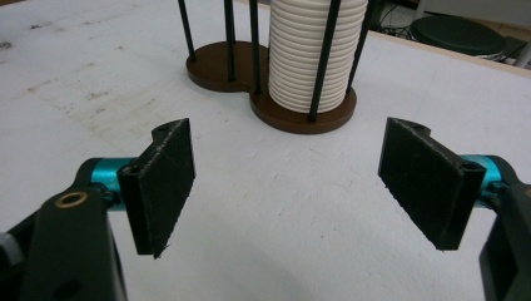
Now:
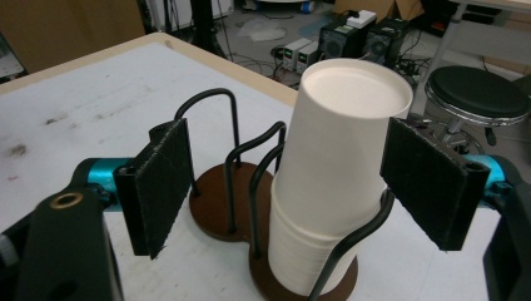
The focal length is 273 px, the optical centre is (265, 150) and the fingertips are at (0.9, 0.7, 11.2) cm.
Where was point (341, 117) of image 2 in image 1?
out of view
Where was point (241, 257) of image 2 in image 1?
[242, 101]
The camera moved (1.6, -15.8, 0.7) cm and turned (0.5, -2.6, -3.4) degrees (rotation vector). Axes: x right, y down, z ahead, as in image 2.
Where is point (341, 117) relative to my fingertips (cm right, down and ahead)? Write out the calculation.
Same point in image 1: out of view, so can't triangulate
Depth by eye ≈ 11.9 cm
Right of the camera = (x - centre x) * depth / focal length = (341 - 265) * 11.9 / 273 = 3.3 cm
Down from the camera = (y - centre y) * depth / focal length = (117 - 150) * 11.9 / 273 = -1.4 cm
From the fingertips = (right, down, depth) - fingertips = (3.3, -1.4, 11.9) - (0.9, 0.7, 11.2) = (2.4, -2.1, 0.7) cm
Between the fingers? maybe
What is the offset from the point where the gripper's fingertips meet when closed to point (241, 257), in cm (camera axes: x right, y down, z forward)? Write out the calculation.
Same point in image 1: (242, 101)
Lens distortion: small
With the camera's turn undone = (242, 101) rotated by (-0.5, 2.6, 3.4) degrees = (257, 103)
Parallax in y = 103 - 257 = -154 px
Pixels from centre = 103 - 150 = -47 px
Depth = (focal length * move down - pixels from centre * move ahead) / parallax = (273 * (-15.8) - (-47) * 0.7) / (-154) = (-4313.4 - (-32.9)) / (-154) = -4280.5 / (-154) = 27.8 cm
Right of the camera = (x - centre x) * depth / focal length = (241 - 265) * 27.8 / 273 = -2.4 cm
Down from the camera = (y - centre y) * depth / focal length = (257 - 150) * 27.8 / 273 = 10.9 cm
From the fingertips = (right, down, depth) - fingertips = (-2.4, 10.9, 27.8) - (0.9, 0.7, 11.2) = (-3.3, 10.2, 16.6) cm
Between the fingers? no
